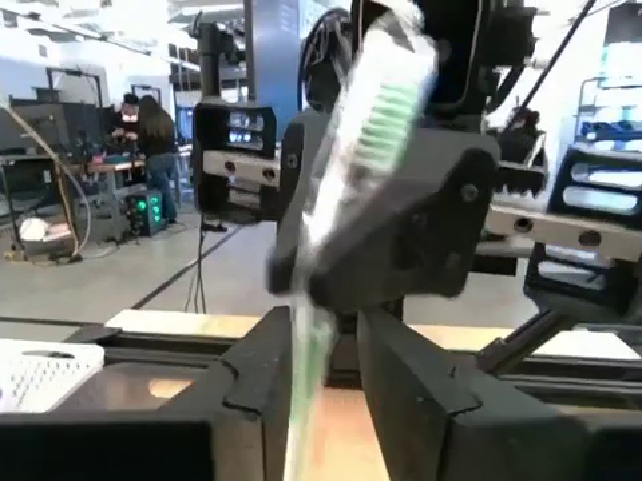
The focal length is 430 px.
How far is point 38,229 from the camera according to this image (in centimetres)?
387.8

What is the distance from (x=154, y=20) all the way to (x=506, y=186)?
5.476m

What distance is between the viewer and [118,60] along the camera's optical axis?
15.438 feet

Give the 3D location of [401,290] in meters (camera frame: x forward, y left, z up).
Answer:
(0.149, -0.027, -0.017)

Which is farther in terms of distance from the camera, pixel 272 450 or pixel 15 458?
pixel 272 450

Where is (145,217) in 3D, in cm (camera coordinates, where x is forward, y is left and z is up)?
(448.3, 188.8, 25.1)

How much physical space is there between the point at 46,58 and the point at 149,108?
4.658 feet

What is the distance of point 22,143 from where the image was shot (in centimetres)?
376.2

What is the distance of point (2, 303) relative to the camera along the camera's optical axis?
279.6 cm

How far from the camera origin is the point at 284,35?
856mm

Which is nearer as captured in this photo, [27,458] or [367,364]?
[27,458]

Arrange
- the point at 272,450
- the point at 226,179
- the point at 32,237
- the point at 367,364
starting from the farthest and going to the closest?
the point at 32,237 → the point at 226,179 → the point at 367,364 → the point at 272,450

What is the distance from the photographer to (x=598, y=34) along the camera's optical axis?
4250 mm

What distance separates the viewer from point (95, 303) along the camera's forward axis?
280.5cm

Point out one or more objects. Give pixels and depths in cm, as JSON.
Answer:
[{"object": "green handle", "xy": [310, 340], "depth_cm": 11.7}]

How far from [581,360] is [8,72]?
597.4cm

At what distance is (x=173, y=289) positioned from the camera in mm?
3094

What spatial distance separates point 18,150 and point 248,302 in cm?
281.2
